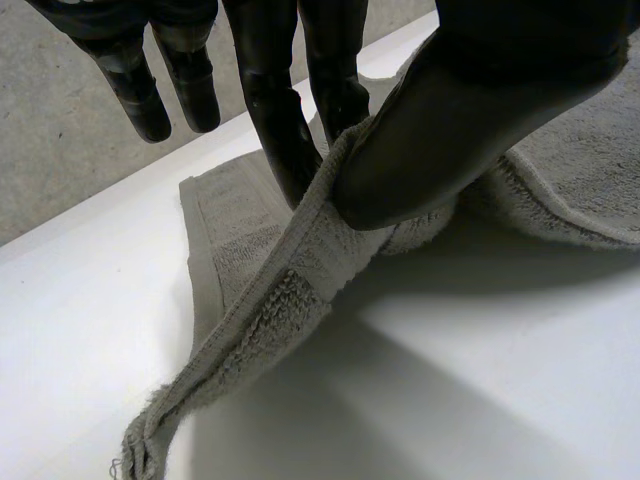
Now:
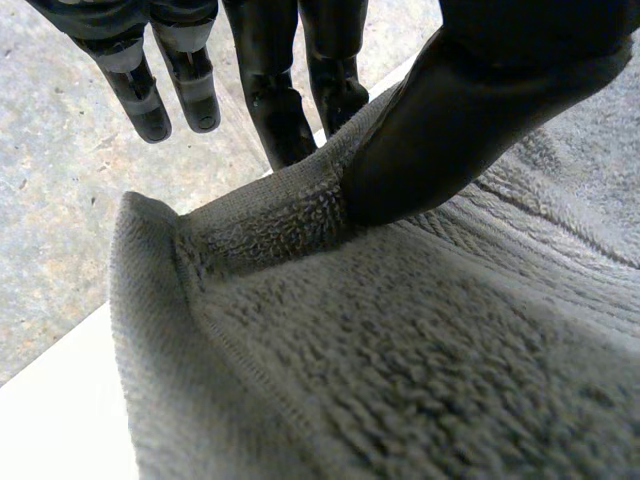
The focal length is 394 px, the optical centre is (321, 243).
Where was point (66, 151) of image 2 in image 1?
[42, 95]
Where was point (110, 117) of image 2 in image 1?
[80, 73]
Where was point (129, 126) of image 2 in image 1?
[95, 82]
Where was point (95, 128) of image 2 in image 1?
[67, 80]
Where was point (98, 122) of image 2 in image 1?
[70, 76]
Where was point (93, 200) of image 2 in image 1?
[60, 135]
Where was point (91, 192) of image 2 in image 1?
[59, 129]
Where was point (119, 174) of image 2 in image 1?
[83, 118]
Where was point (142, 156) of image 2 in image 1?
[103, 107]
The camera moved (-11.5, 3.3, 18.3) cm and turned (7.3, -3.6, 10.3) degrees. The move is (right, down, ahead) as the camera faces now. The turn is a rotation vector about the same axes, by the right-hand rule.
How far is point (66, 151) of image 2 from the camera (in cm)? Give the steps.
Match in image 1: (42, 95)
Lens distortion: small
Without the rotation = (42, 95) rotated by (-7.3, 3.6, -10.3) degrees = (69, 200)
Parallax in y = 200 - 151 = 49 px
Pixels from centre = 200 - 243 = -43 px
Depth = (focal length · move down - pixels from centre · move ahead) / parallax = (394 · 3.3 - (-43) · 18.3) / 49 = (1300.2 - (-786.9)) / 49 = 2087.1 / 49 = 42.6 cm
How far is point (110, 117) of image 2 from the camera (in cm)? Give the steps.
Match in image 1: (80, 73)
Lens distortion: small
Without the rotation = (80, 73) rotated by (-7.3, 3.6, -10.3) degrees = (101, 174)
Parallax in y = 174 - 117 = 57 px
Pixels from centre = 174 - 243 = -69 px
Depth = (focal length · move down - pixels from centre · move ahead) / parallax = (394 · 3.3 - (-69) · 18.3) / 57 = (1300.2 - (-1262.7)) / 57 = 2562.9 / 57 = 45.0 cm
